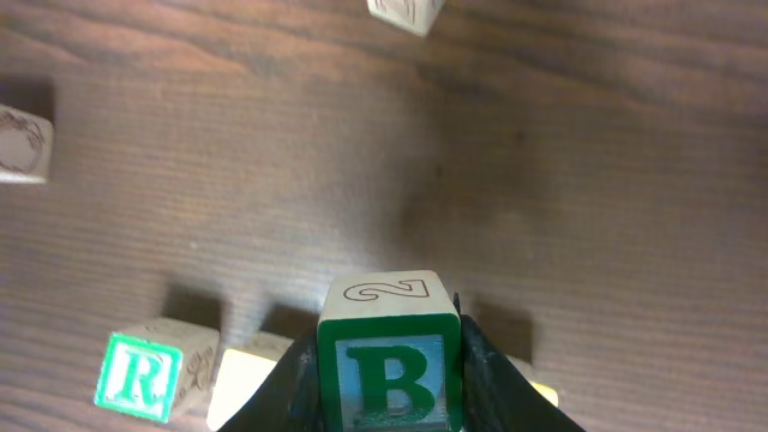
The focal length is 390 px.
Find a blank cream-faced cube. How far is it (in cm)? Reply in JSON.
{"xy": [25, 127], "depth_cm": 17.4}
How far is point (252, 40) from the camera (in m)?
0.18
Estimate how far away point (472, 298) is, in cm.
16.8
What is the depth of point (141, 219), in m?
0.18
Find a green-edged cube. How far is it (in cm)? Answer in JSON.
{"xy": [390, 324], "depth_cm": 8.0}
